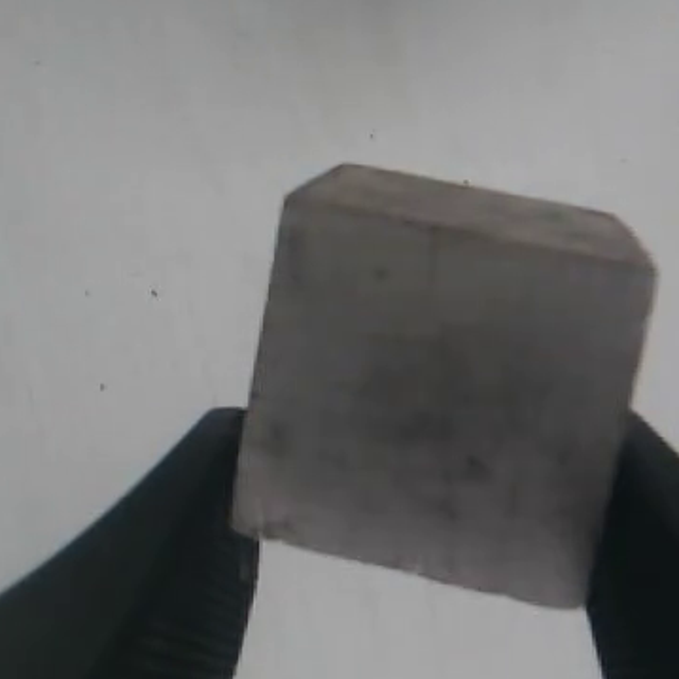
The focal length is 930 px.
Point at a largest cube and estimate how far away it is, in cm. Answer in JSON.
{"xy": [452, 330], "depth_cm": 9.8}
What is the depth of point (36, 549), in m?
0.190
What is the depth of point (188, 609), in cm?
8.8
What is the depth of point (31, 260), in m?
0.192
